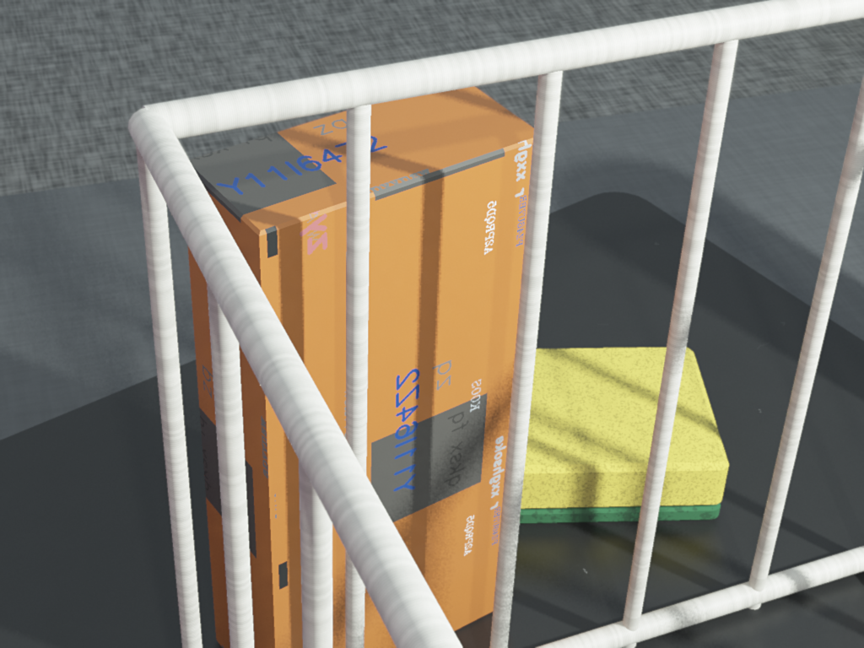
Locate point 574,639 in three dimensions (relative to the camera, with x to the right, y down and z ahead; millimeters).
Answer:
(43, 96, 478)

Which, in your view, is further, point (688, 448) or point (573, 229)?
point (573, 229)

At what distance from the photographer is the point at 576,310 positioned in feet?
2.06

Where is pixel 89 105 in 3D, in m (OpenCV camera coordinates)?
(-0.477, -0.305, 2.187)

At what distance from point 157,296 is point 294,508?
3.73 inches

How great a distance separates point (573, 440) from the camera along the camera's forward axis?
52.5cm

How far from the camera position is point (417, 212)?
38.2cm

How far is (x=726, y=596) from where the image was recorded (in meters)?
0.49

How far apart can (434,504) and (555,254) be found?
9.04 inches

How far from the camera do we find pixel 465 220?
1.290 ft

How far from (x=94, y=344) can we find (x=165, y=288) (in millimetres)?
271

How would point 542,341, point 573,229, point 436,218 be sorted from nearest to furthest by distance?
point 436,218, point 542,341, point 573,229

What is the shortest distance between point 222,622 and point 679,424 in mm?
169

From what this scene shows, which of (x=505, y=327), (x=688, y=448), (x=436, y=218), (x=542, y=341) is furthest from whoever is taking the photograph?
(x=542, y=341)

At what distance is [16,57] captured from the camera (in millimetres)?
2288

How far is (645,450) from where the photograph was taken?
0.52 meters

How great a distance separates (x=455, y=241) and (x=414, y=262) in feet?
0.04

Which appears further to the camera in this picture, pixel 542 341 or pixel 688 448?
pixel 542 341

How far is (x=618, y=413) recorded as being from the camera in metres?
0.54

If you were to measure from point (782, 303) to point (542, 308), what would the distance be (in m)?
0.10

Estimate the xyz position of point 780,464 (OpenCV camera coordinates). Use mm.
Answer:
(103, 42, 465)

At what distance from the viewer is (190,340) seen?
0.60 metres

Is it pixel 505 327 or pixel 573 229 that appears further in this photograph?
pixel 573 229
